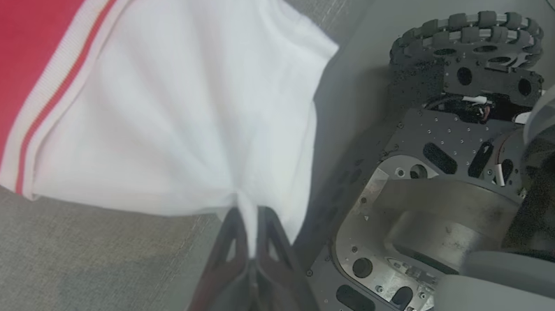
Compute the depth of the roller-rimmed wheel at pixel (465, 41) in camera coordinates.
380 millimetres.
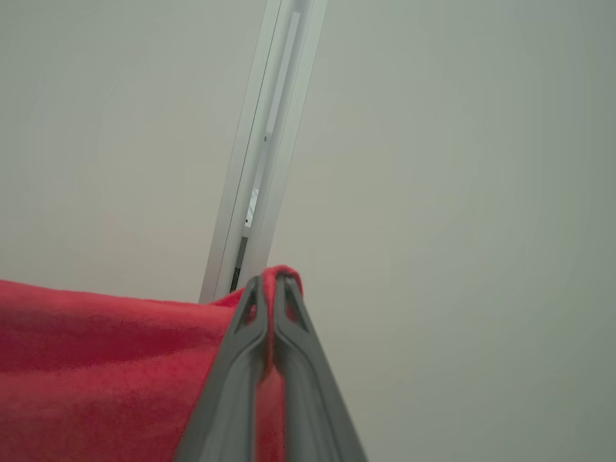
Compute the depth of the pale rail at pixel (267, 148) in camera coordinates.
429 millimetres.
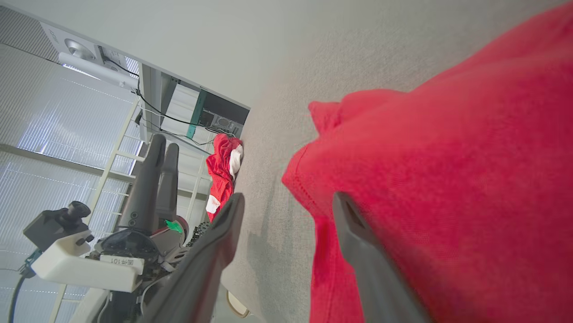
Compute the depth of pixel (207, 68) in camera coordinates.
885 millimetres.
